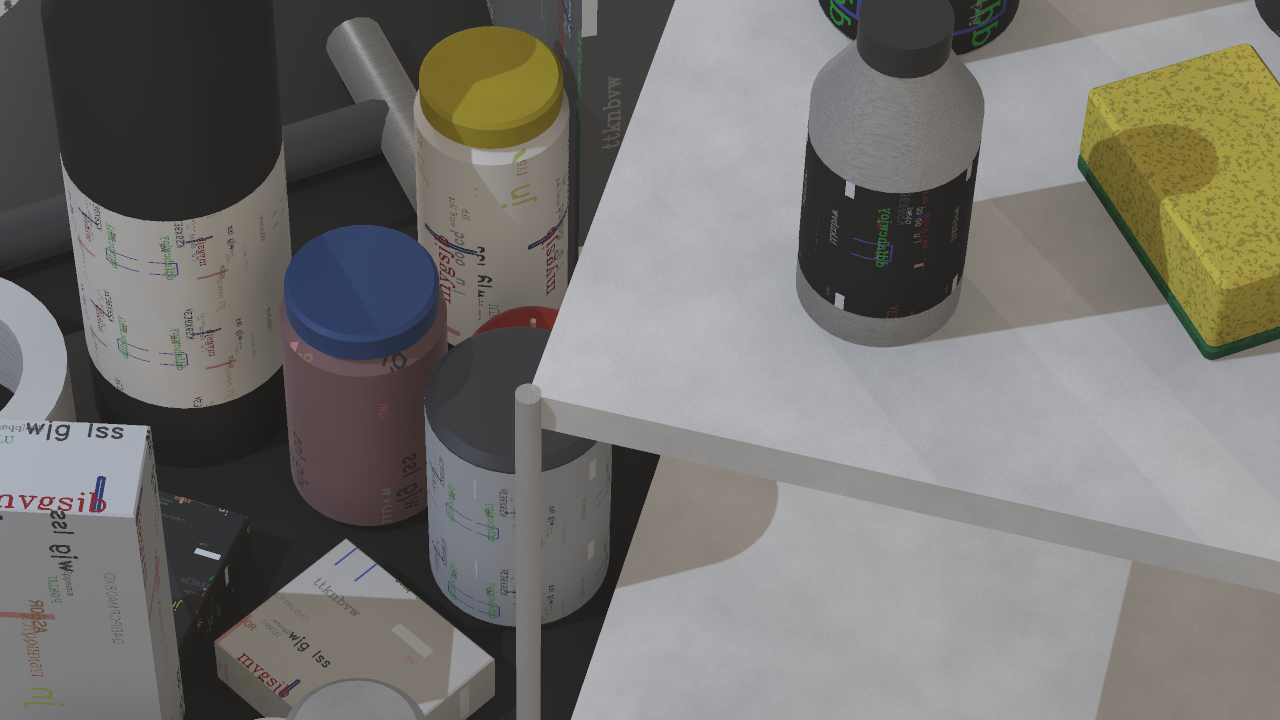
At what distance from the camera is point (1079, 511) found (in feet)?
4.042

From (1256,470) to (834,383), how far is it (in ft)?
0.462

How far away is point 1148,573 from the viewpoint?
1.558 meters

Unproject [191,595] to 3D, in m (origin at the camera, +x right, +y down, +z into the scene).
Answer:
(-0.180, 0.094, 1.527)

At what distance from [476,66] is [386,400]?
14.5 cm

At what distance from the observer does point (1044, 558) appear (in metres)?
1.562

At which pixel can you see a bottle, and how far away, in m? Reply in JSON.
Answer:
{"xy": [889, 178], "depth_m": 1.211}

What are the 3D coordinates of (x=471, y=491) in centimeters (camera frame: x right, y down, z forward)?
(-6.6, 5.1, 148.7)

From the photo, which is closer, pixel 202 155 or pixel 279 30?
pixel 202 155

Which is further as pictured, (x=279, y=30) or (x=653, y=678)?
(x=279, y=30)

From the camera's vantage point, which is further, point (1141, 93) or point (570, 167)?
point (570, 167)

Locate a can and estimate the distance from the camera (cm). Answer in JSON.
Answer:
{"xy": [486, 485], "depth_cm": 148.0}

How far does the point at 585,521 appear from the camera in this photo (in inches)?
59.57

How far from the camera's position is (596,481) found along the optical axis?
1.502 meters

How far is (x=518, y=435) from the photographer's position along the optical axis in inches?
50.01

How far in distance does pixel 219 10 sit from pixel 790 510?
1.076 feet

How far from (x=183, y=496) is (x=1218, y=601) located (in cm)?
43.0

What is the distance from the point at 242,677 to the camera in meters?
1.515

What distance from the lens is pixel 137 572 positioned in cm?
138.3
